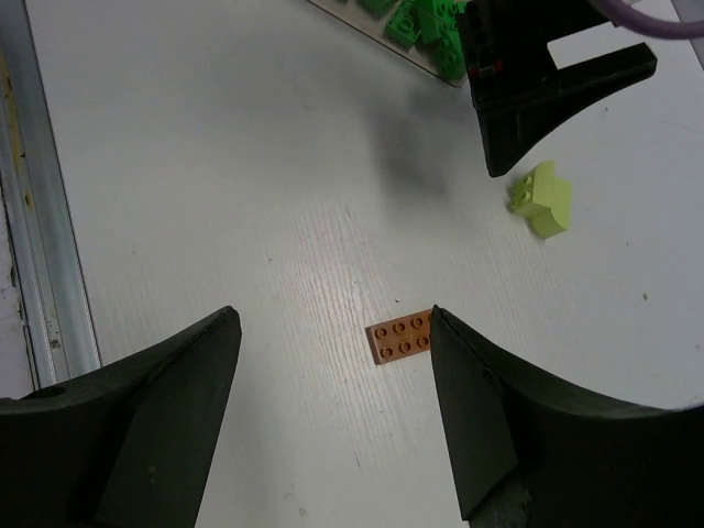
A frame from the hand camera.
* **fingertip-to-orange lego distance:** 0.21 m.
